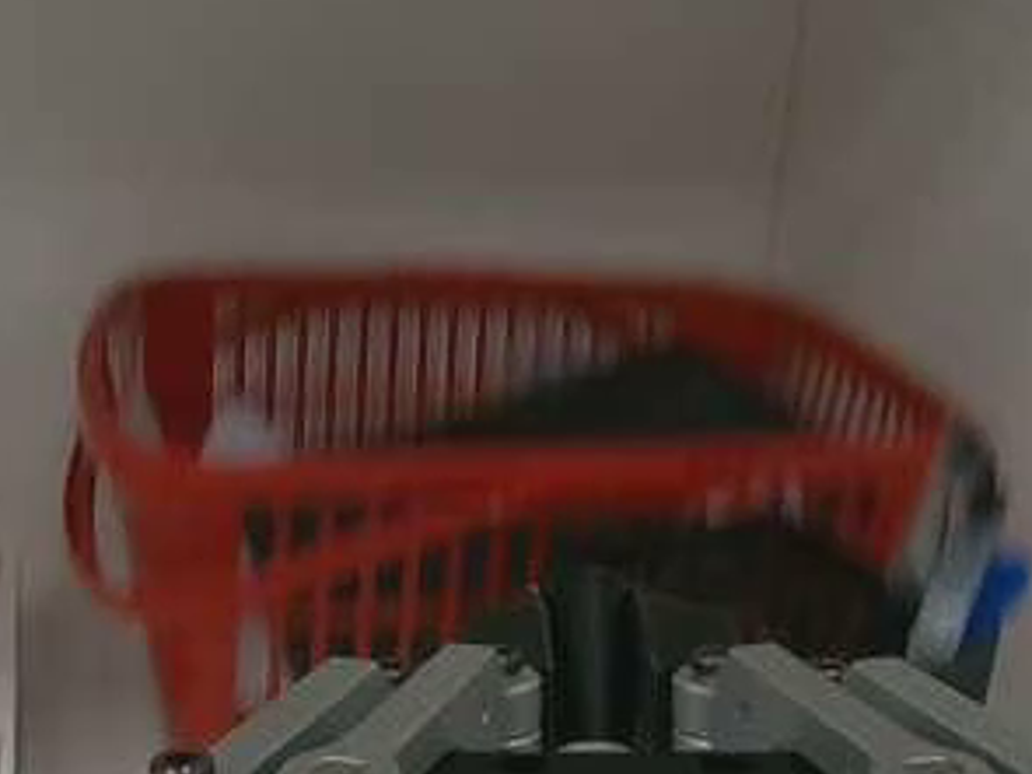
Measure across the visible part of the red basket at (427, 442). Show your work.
Physical size ≈ 25.7 cm
Edges: (67, 536), (846, 333)
Size in pixels = √((846 - 67)² + (536 - 333)²) = 805 px
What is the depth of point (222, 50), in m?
0.460
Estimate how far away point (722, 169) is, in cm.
52.1
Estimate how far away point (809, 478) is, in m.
0.356
